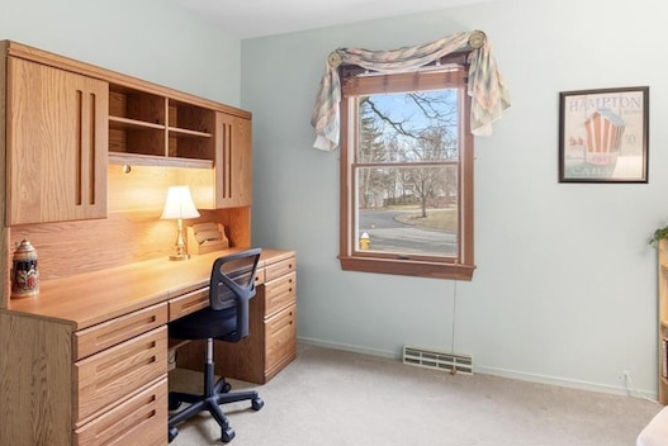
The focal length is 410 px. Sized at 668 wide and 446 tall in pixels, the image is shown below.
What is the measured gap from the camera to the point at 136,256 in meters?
2.75

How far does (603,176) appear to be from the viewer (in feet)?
8.43

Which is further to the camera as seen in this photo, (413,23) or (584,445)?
(413,23)

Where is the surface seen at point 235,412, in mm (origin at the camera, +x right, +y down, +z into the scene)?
(-573, 1104, 2425)

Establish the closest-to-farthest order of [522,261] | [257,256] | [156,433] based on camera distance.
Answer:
1. [156,433]
2. [257,256]
3. [522,261]

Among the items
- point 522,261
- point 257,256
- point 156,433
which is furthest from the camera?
point 522,261

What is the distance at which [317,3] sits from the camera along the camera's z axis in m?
2.93

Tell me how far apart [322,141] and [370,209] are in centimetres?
65

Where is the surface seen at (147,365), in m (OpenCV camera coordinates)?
(-0.83, 0.64, 1.88)

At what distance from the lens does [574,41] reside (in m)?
2.63

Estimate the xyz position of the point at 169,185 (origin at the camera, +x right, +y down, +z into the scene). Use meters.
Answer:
(-1.17, -0.27, 3.00)

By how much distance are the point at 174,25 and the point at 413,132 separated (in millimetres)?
1878

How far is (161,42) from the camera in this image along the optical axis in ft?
9.53

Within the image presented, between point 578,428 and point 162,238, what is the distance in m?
2.84

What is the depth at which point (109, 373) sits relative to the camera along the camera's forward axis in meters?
1.69

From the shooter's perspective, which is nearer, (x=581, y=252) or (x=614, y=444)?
(x=614, y=444)

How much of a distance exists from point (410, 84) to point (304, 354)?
2.21 meters

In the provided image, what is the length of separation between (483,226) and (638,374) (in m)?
1.33

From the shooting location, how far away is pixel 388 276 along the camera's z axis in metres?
3.18

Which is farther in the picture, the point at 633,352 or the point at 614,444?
the point at 633,352

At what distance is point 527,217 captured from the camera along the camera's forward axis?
2.77m

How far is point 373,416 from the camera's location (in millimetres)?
2366

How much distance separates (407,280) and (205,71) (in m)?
2.25
